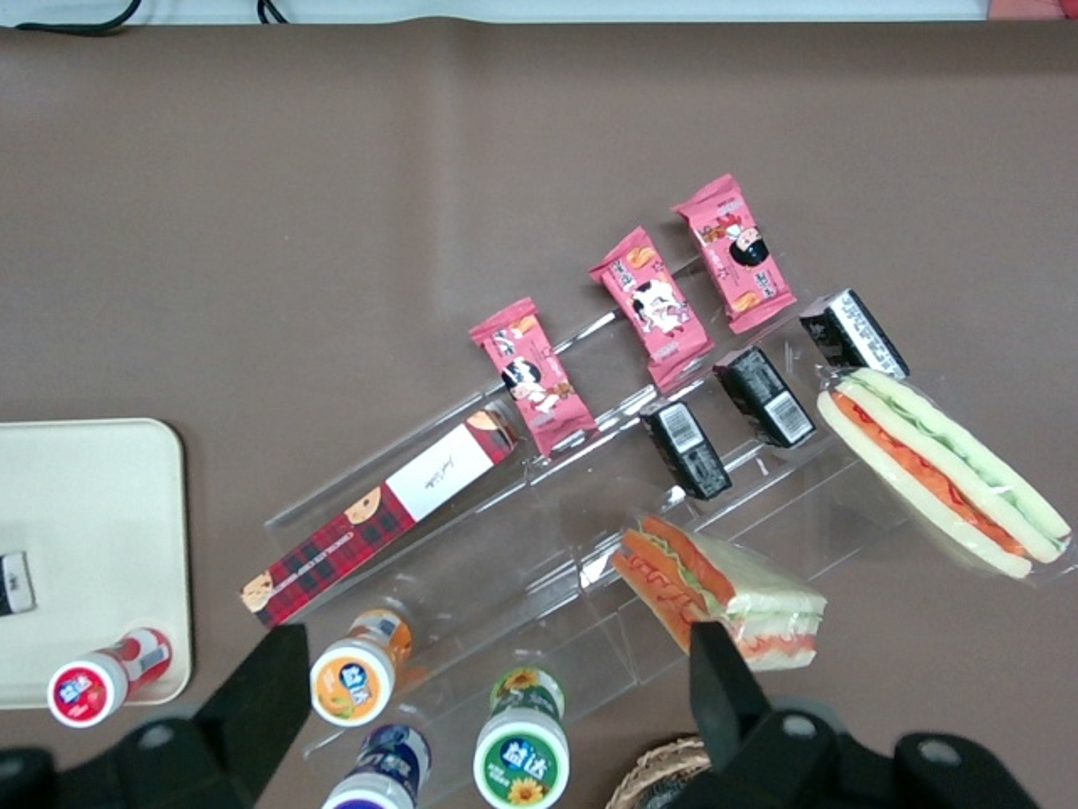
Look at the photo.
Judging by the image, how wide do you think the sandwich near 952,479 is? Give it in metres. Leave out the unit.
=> 0.053
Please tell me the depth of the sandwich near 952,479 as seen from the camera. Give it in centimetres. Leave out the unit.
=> 37.6
